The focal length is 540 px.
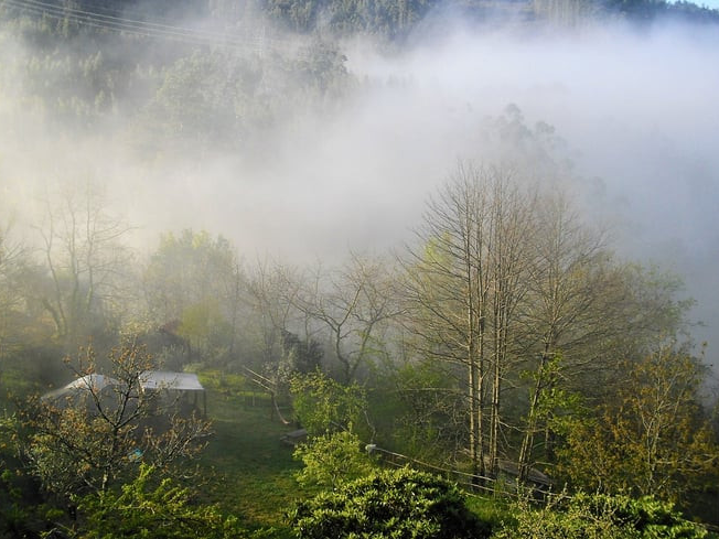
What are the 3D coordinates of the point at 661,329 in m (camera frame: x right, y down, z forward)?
(13.48, 2.66, 24.34)

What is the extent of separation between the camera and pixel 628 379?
17332 millimetres

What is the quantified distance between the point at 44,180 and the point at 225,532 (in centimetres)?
3498

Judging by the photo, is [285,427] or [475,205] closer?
[475,205]

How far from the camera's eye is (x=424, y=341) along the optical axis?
62.8 feet

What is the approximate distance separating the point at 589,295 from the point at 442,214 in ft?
16.9

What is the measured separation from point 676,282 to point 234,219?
4048 centimetres

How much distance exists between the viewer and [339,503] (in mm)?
9380

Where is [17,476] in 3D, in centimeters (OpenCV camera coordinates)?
(-931, 563, 1461)

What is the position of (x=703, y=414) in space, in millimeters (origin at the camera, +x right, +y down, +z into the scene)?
(14546, 6164, 23088)

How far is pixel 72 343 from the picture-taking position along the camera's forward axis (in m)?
26.4

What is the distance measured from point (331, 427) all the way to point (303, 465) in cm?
156

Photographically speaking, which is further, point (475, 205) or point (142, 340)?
point (142, 340)

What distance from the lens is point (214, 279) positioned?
116 feet

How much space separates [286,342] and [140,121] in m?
56.7

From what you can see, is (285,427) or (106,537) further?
(285,427)

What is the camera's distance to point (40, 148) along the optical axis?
54.7 metres

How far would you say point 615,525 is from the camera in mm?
9292

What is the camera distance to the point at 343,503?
9.36 metres

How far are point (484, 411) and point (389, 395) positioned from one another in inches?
139

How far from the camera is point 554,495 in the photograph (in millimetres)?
9790

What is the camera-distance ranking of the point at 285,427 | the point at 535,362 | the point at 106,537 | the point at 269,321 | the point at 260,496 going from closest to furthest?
the point at 106,537 → the point at 260,496 → the point at 535,362 → the point at 285,427 → the point at 269,321

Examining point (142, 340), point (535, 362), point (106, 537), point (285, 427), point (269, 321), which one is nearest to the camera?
point (106, 537)
